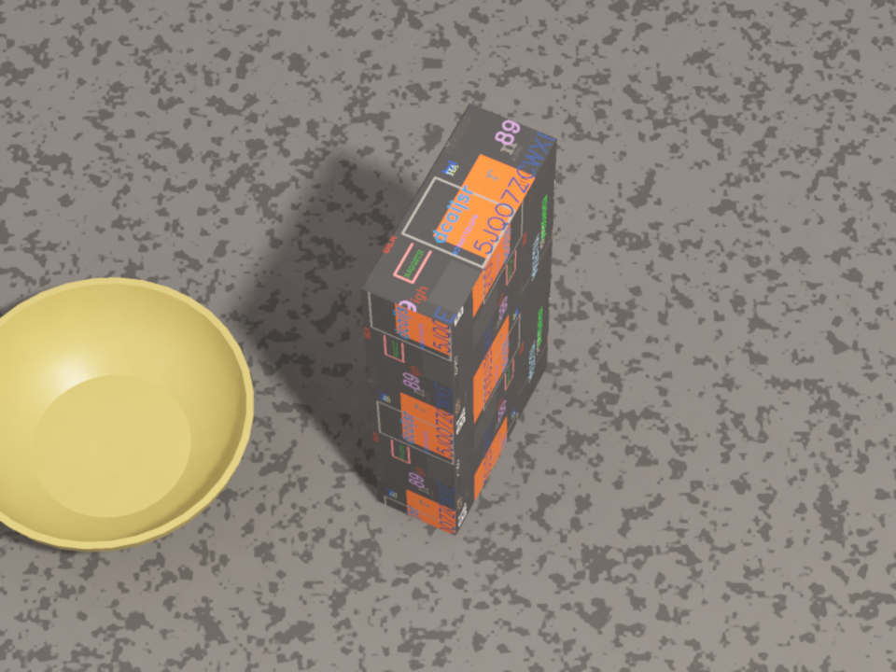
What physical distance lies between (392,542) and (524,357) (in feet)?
0.313

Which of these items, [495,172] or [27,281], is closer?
[495,172]

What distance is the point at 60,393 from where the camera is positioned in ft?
3.640

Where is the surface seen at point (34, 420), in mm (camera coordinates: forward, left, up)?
(1103, 175, -36)

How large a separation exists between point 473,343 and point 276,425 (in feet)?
0.543

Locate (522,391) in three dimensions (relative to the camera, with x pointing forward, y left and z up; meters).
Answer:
(1.088, -0.031, -0.023)

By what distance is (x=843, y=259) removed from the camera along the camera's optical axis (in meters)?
1.142

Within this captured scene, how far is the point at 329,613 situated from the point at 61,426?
0.470ft

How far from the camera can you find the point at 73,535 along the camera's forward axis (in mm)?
1066

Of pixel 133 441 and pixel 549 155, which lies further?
pixel 133 441

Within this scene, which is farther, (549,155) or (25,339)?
(25,339)

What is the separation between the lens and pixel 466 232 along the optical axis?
3.086ft

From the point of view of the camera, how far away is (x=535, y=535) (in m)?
1.080

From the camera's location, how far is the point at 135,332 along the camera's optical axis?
3.644 ft

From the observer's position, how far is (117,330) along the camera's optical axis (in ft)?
3.646

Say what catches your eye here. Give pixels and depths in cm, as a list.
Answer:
- bowl (117,413): 110.5 cm

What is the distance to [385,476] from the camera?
3.484 ft

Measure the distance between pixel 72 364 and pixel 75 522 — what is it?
0.074 metres
